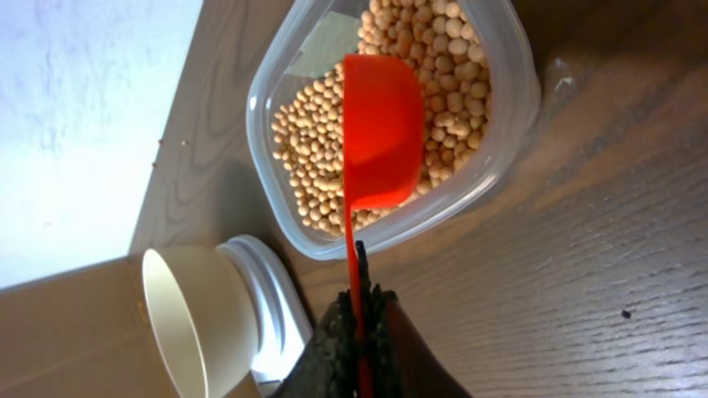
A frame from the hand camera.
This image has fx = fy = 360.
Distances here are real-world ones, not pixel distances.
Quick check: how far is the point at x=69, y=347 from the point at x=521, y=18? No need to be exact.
1.16 metres.
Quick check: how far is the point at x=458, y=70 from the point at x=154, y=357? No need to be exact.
1.12 metres.
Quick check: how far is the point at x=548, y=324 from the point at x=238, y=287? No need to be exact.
0.26 metres.
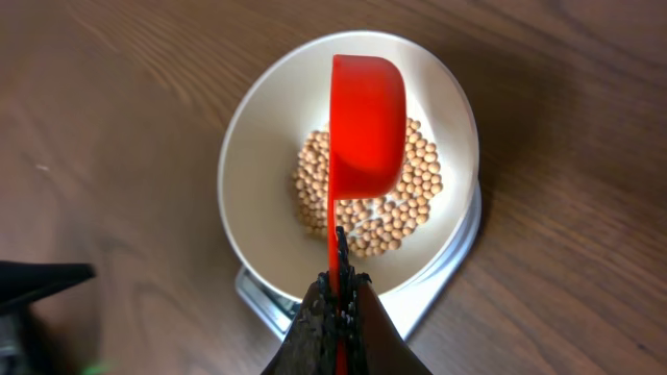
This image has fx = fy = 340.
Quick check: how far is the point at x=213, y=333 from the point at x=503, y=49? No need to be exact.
0.38 metres.
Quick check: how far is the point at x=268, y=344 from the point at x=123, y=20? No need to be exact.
0.54 metres.
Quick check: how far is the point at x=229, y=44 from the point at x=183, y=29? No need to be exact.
0.10 metres.
